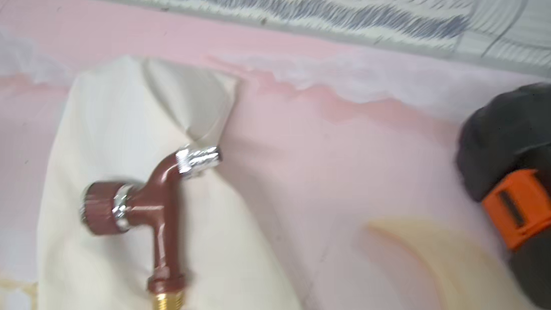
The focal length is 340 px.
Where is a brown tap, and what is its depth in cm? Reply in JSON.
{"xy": [121, 206], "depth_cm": 24.8}
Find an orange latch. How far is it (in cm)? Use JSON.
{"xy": [518, 204], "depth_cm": 22.1}
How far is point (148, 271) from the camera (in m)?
0.274
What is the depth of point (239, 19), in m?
0.462
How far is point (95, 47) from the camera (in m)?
0.438
